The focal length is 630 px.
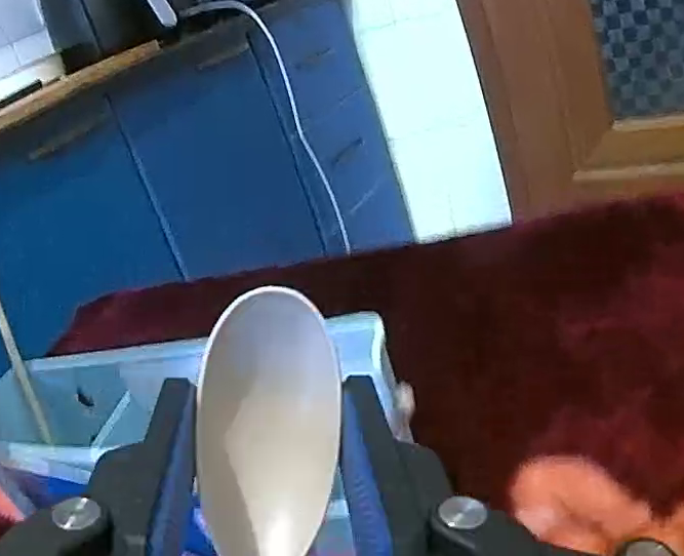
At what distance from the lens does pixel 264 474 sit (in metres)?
0.12

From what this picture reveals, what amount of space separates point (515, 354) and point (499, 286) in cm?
7.7

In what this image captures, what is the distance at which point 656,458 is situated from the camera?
0.851 feet

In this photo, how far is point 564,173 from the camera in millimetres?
1417

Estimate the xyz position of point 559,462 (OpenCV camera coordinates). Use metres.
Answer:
(0.104, 0.087, 0.276)

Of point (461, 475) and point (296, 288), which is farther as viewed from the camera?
point (296, 288)

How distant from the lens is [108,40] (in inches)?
43.24

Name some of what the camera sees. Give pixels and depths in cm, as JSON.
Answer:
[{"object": "grey spoon", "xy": [267, 436], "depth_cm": 12.9}, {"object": "box", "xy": [76, 407], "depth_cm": 29.2}, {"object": "counter", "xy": [96, 78], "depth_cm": 85.3}]

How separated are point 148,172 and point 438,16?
806mm

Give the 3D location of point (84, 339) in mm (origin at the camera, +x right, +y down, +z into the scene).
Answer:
(-235, 59, 542)

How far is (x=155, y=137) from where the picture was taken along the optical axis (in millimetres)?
979

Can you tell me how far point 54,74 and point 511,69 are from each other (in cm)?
97.8

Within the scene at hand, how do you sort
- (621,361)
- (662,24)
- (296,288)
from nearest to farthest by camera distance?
(621,361), (296,288), (662,24)

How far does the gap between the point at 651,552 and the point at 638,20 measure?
1.35 meters

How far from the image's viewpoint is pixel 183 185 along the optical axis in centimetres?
103.5

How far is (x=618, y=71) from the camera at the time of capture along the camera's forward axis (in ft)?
4.04

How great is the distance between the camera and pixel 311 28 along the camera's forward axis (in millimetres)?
1336

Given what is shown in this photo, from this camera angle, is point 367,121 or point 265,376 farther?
point 367,121
